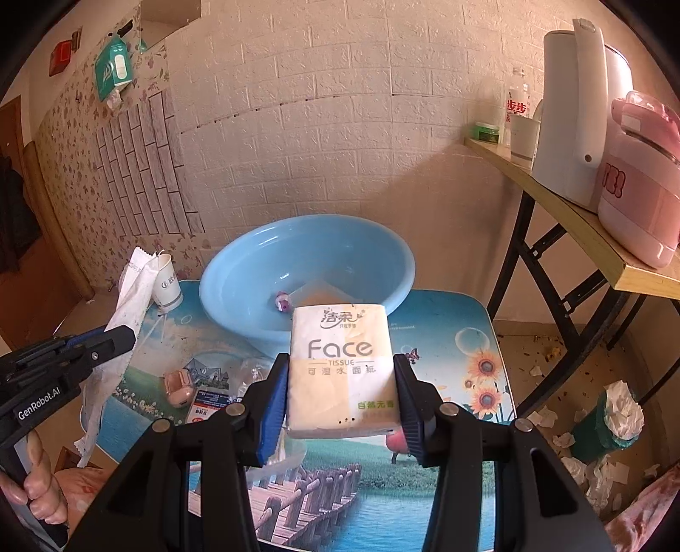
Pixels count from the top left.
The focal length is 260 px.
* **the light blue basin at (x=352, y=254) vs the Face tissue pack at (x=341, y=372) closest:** Face tissue pack
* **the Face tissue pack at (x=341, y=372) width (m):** 0.045
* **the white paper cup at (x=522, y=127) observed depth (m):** 0.264
